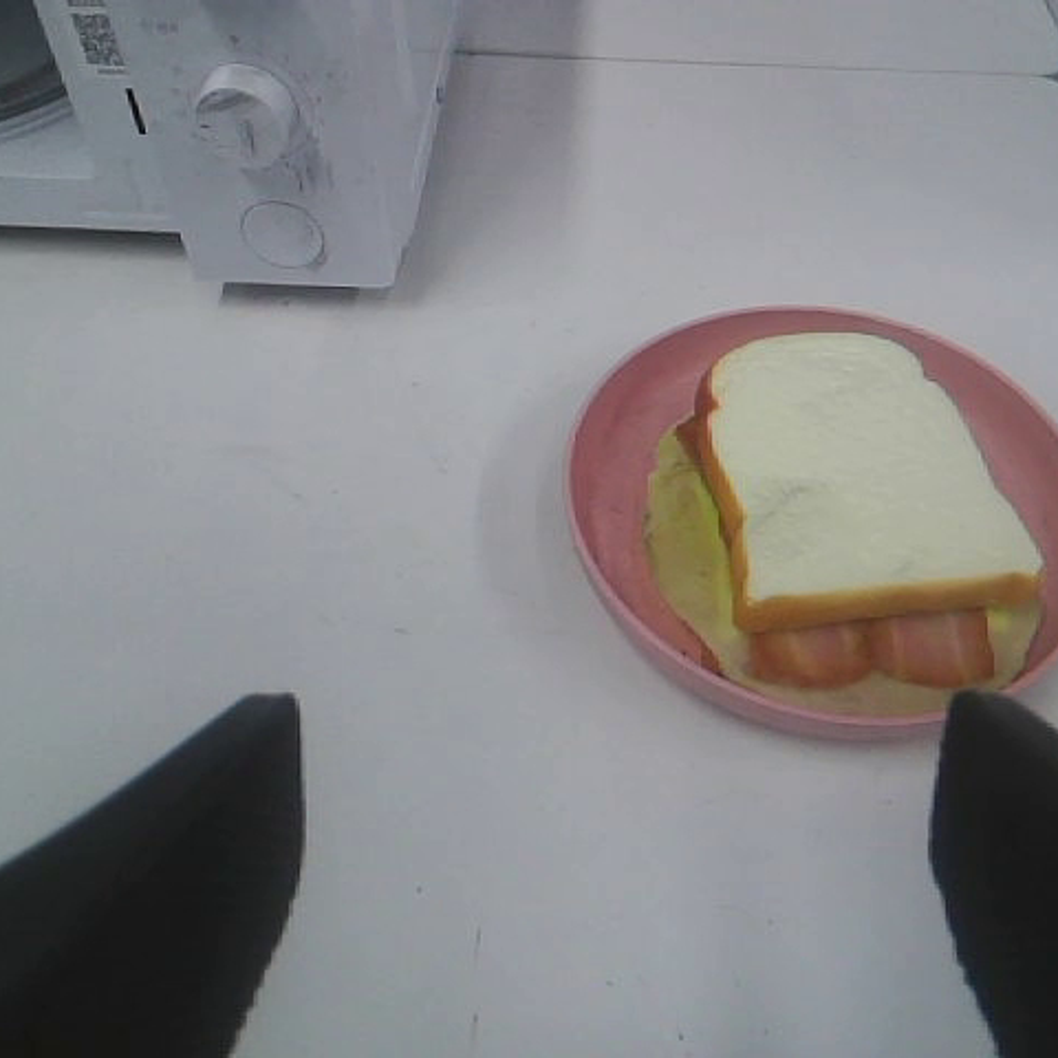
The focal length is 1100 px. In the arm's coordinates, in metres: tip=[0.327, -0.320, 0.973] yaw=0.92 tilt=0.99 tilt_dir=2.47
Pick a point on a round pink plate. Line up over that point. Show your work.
Round pink plate: pixel (622, 552)
Spot straight below the gripper: below the picture
Offset right in the picture ≈ 0.014 m
Offset up in the picture ≈ 0.183 m
Picture right, in the arm's axes = (cos(yaw), sin(yaw)) = (cos(0.92), sin(0.92)) = (0.606, 0.796)
Picture up, in the arm's axes = (-sin(yaw), cos(yaw)) = (-0.796, 0.606)
Move = offset right × picture right + offset up × picture up = 0.014 × (0.606, 0.796) + 0.183 × (-0.796, 0.606) = (-0.137, 0.122) m
Target = tip + move = (0.327, -0.320) + (-0.137, 0.122) = (0.190, -0.198) m
Length of the move = √((-0.137)² + 0.122²) = 0.183 m
Lined up to begin with (within 0.02 m)? 0.183 ≥ 0.02, so no
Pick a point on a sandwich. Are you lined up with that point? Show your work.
Sandwich: pixel (845, 483)
Spot straight below the gripper: below the picture
Offset right in the picture ≈ 0.093 m
Offset up in the picture ≈ 0.188 m
Picture right, in the arm's axes = (cos(yaw), sin(yaw)) = (cos(0.92), sin(0.92)) = (0.606, 0.796)
Picture up, in the arm's axes = (-sin(yaw), cos(yaw)) = (-0.796, 0.606)
Move = offset right × picture right + offset up × picture up = 0.093 × (0.606, 0.796) + 0.188 × (-0.796, 0.606) = (-0.093, 0.188) m
Target = tip + move = (0.327, -0.320) + (-0.093, 0.188) = (0.234, -0.132) m
Length of the move = √((-0.093)² + 0.188²) = 0.210 m
Lined up (within 0.02 m)? 0.210 ≥ 0.02, so no
